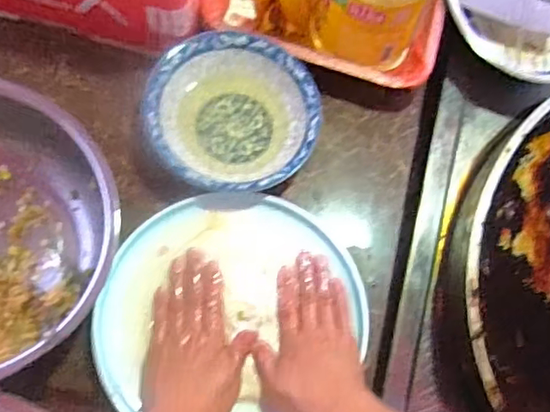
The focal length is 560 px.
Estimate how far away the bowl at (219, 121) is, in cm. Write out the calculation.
Opposite edges: (139, 111), (321, 111)
Physical size ≈ 18.9 cm
Size in pixels = 321 - 139 = 182 px
Depth = focal length · physical size / size in pixels = 560 · 18.9 / 182 = 58.2 cm
